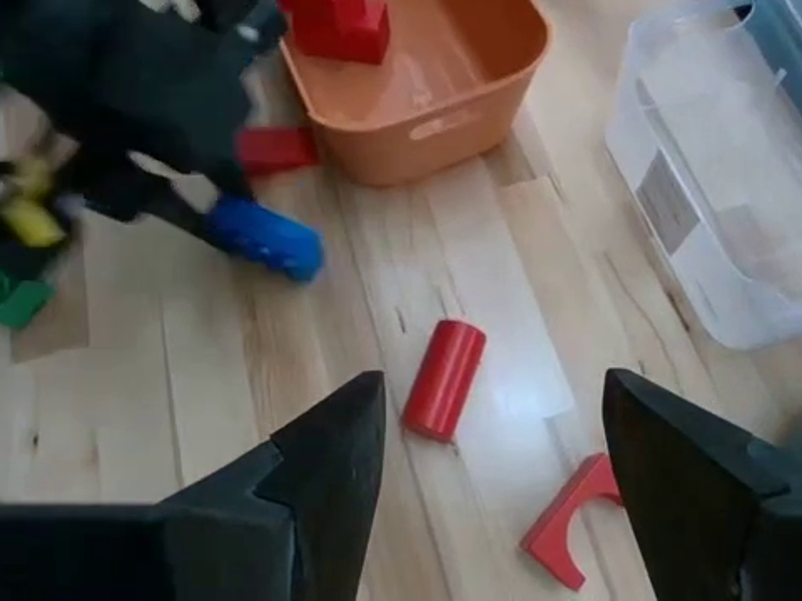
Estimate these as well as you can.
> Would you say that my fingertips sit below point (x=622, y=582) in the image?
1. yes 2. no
2
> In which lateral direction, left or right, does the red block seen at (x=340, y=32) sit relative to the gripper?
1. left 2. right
1
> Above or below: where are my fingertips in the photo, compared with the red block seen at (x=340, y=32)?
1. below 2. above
1
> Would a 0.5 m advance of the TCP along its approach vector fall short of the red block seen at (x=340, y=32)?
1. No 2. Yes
1
